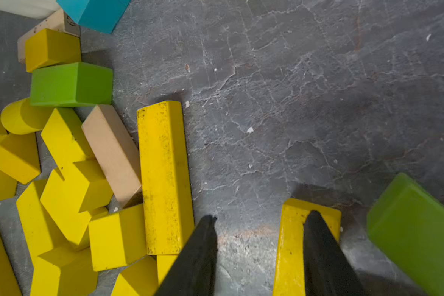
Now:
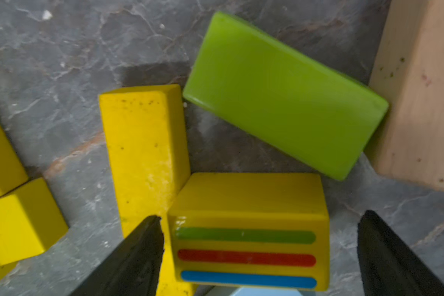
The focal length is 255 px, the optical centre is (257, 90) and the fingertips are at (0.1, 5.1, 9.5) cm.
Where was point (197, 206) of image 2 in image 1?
out of view
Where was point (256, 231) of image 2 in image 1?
out of view
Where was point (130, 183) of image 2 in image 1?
[289, 285]
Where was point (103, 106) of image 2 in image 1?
[285, 214]
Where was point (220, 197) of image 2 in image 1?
out of view
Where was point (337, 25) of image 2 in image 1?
out of view
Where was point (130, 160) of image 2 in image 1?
[294, 266]
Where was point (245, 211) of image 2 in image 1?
out of view
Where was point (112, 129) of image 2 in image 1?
[286, 234]
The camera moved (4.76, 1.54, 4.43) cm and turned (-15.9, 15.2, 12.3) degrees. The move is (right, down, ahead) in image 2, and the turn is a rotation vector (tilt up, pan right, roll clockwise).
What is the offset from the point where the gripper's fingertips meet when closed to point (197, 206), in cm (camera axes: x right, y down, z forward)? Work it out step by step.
Match in image 1: out of view, so can't triangulate
Depth ≈ 9.1 cm
Right of the camera ≈ -2.1 cm
Down from the camera ≈ 3.9 cm
Offset = (right, down, depth) - fingertips = (-2.1, 3.9, 9.1) - (0.1, 5.1, 9.5) = (-2.2, -1.2, -0.4) cm
If I closed now, would that point be between the fingertips? maybe
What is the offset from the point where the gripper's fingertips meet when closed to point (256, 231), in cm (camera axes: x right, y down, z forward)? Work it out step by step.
Match in image 1: out of view, so can't triangulate
Depth ≈ 8.5 cm
Right of the camera ≈ 0.0 cm
Down from the camera ≈ 4.4 cm
Offset = (right, down, depth) - fingertips = (0.0, 4.4, 8.5) - (0.1, 5.1, 9.5) = (-0.1, -0.7, -1.0) cm
If I closed now, would that point be between the fingertips? maybe
